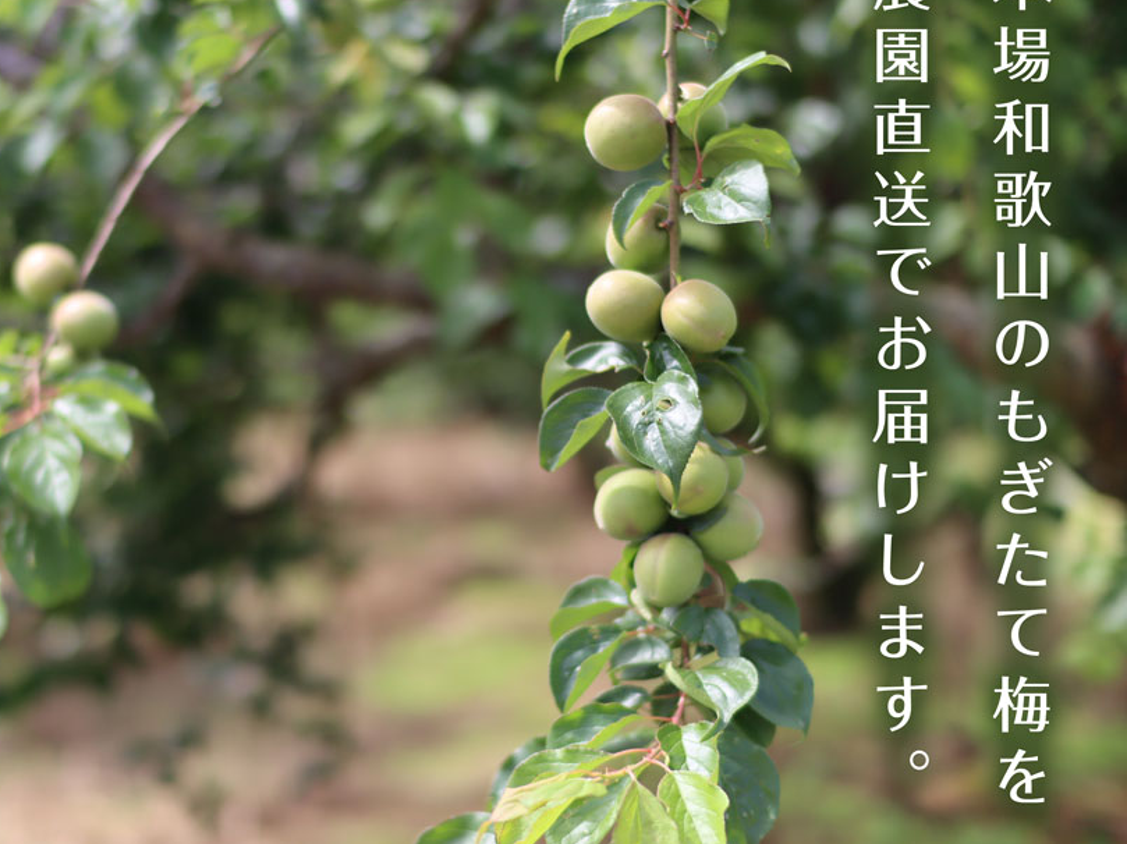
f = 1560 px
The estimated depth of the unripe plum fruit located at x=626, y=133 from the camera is 70.9 centimetres.
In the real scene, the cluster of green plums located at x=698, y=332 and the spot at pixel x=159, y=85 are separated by 61.9 centimetres, point to point.
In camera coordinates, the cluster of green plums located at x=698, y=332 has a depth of 68.1 centimetres.
